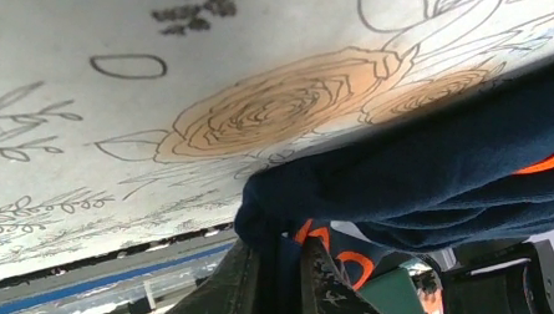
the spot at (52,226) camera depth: 4.3 in.
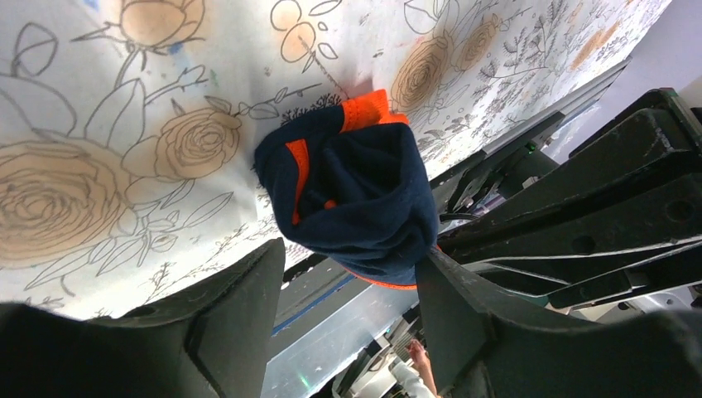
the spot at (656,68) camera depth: 20.0 in.
